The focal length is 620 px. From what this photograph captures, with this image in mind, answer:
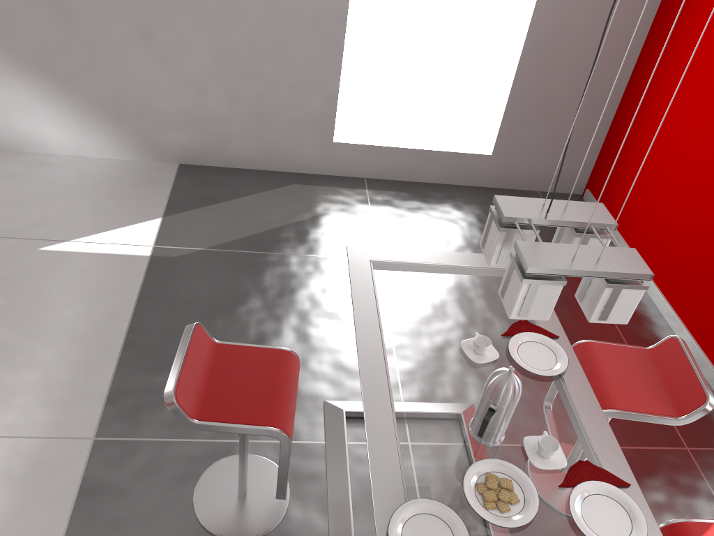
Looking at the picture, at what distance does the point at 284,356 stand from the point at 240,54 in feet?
9.13

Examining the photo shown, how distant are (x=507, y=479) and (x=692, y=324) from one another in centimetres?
271

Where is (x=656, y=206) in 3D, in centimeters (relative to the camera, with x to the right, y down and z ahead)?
(208, -43, 430)

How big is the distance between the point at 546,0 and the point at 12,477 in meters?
4.28

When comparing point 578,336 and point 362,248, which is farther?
point 578,336

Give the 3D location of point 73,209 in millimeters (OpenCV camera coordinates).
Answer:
(-1936, -398, 4224)

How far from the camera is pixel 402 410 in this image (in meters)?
1.93

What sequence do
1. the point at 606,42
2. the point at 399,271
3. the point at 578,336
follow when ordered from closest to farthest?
1. the point at 399,271
2. the point at 578,336
3. the point at 606,42

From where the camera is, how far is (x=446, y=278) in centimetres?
250

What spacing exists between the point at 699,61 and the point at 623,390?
2573 mm

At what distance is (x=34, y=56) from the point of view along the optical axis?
14.1ft

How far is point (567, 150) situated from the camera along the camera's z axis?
200 inches

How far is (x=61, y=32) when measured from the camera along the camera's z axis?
4.22 metres

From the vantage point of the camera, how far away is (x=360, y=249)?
8.45 feet

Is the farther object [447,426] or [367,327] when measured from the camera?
[367,327]

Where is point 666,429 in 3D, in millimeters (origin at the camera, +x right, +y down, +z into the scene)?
(1677, 874, 3347)

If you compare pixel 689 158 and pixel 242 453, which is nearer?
pixel 242 453

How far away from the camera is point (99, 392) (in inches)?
120

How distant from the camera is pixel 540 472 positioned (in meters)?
1.81

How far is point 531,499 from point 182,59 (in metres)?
3.82

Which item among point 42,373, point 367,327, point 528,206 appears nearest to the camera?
point 528,206

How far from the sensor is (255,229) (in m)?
4.32

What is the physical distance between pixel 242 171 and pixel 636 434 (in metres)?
3.34
